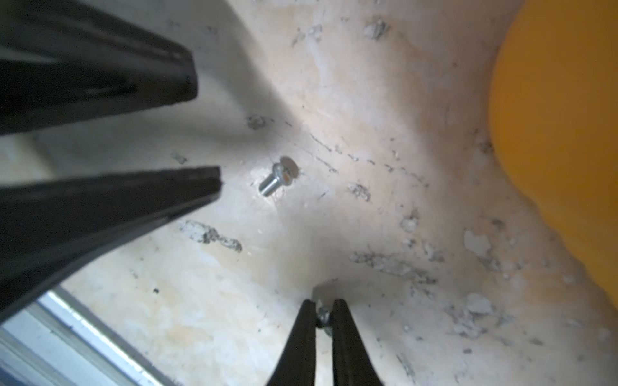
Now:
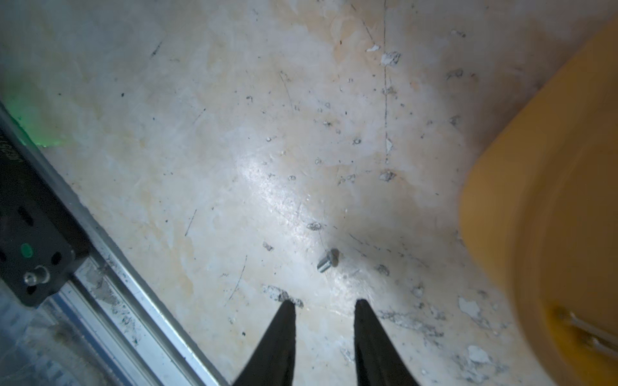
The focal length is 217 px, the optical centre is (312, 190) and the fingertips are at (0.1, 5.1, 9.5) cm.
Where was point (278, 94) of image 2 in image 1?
out of view
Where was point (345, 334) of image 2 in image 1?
[302, 287]
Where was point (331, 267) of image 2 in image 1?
[281, 189]
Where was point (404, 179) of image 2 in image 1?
[404, 37]
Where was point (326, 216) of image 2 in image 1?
[274, 104]
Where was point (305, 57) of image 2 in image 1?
out of view
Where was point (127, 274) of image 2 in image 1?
out of view
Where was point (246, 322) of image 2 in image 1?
[158, 275]
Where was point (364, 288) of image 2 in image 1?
[332, 219]
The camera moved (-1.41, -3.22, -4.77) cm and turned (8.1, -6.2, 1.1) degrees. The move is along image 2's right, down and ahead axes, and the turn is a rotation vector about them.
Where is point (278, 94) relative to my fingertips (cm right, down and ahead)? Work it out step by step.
In image 1: out of view, so can't triangulate
Depth by eye ~ 12.5 cm
Right of the camera ~ -1.9 cm
Down from the camera ~ -5.2 cm
Offset = (right, down, depth) - fingertips = (-1.9, -5.2, 12.5) - (0.1, 5.1, 9.5) = (-2.0, -10.3, 3.0) cm
Between the fingers? no
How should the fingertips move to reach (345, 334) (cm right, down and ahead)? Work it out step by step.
In image 1: (302, 287)
Lens distortion: small
Without the rotation = (302, 287) rotated by (-8.1, 6.2, -1.1) degrees = (328, 327)
Shift in x = 328 - 345 = -17 px
Pixels from centre = 328 - 312 = 16 px
Depth = (focal length * move right - pixels from centre * move ahead) / shift = (217 * (-1.41) - 16 * (-4.77)) / (-17) = (-305.97 - (-76.32)) / (-17) = -229.65 / (-17) = 13.5 cm
Right of the camera ~ 2.1 cm
Down from the camera ~ 8.3 cm
Offset = (right, down, depth) - fingertips = (2.1, 8.3, 13.5) - (0.1, 5.1, 9.5) = (2.0, 3.2, 4.0) cm
Between the fingers? no
